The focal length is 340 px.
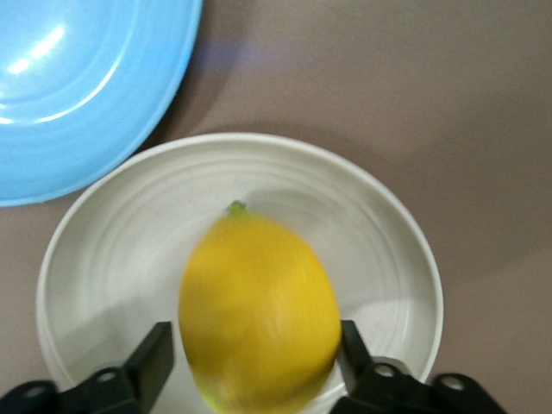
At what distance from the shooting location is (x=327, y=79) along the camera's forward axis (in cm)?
14.8

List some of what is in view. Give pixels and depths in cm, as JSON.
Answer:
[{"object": "lemon", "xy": [259, 312], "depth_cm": 12.0}]

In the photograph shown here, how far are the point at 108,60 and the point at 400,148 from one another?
0.14m

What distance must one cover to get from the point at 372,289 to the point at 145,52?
16.5cm

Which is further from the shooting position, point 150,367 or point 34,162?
point 34,162

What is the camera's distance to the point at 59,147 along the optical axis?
15.6cm

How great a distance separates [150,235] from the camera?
0.18 meters

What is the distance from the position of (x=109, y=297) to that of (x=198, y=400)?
8.9cm

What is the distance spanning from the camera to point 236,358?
0.12 m

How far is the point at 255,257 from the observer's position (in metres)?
0.13

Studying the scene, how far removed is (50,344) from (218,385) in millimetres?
131

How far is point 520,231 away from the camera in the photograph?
0.576ft

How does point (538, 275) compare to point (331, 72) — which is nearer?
point (331, 72)

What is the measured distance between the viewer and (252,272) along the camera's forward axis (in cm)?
12.6

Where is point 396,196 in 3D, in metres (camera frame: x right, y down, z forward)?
(0.060, -0.006, 0.170)

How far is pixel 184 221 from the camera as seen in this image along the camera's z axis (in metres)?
0.18

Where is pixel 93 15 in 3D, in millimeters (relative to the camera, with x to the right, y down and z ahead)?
(-79, -83, 142)

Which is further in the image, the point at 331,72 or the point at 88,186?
the point at 88,186
